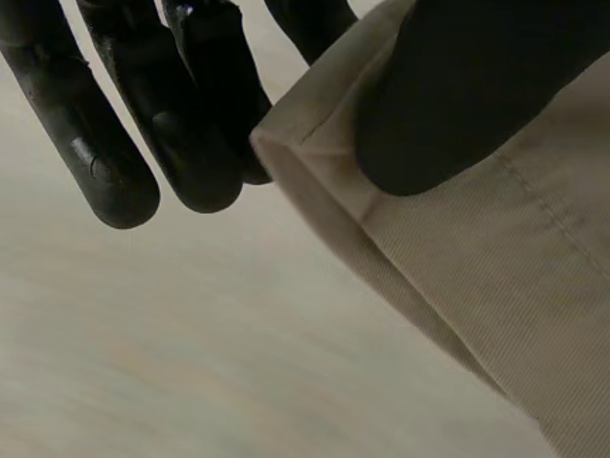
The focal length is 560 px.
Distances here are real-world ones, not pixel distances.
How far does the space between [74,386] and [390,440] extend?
0.329m

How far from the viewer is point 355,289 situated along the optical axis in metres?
0.589

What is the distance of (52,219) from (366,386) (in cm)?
38.2

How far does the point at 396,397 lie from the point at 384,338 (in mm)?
60

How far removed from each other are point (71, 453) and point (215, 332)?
188 millimetres

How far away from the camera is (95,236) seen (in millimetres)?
598

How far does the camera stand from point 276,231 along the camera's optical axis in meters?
0.601

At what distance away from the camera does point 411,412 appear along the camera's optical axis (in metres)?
0.568

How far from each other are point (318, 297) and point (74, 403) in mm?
276

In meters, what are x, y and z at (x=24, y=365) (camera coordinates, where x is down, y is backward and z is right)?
(0.144, -0.566, -0.295)

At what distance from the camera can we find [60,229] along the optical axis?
0.595m

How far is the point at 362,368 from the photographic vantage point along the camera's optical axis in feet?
1.888

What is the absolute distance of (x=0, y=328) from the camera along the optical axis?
22.50 inches

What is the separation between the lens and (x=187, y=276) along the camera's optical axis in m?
0.591

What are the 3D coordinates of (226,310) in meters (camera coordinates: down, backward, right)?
(0.086, -0.584, -0.083)

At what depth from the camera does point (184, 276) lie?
591 mm

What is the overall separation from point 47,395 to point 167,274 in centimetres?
17.4

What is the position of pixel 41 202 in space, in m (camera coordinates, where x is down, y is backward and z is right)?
(-0.029, -0.600, -0.294)
